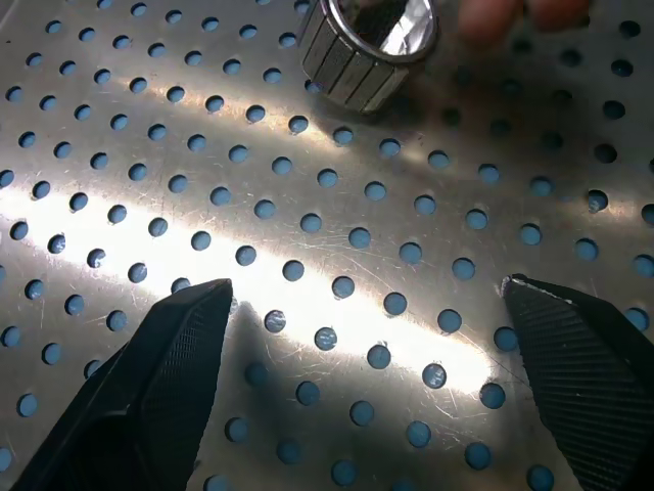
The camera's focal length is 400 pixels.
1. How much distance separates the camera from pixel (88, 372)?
about 11.7 centimeters
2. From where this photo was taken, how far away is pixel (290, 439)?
about 10.5 centimeters
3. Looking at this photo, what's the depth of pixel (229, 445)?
about 10.6 centimeters
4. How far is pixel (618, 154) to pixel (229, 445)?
about 14.0 centimeters
